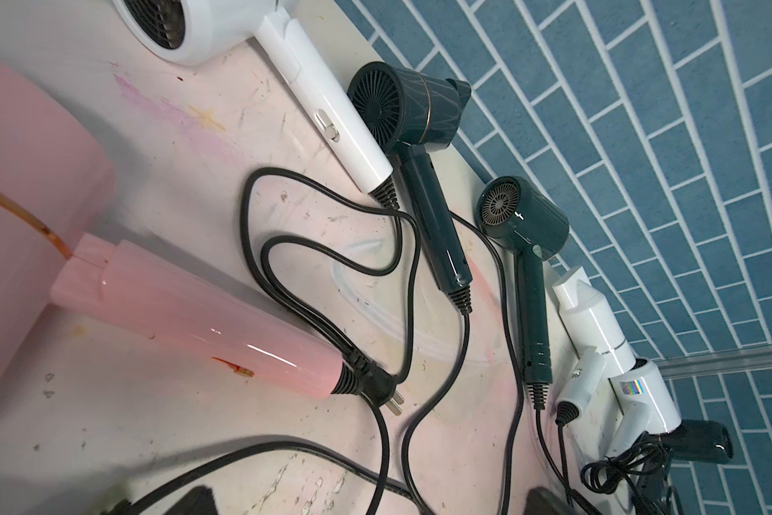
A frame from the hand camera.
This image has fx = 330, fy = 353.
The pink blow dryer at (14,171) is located 144 millimetres from the end effector's fingertips.
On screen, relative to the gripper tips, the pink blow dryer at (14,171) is higher.
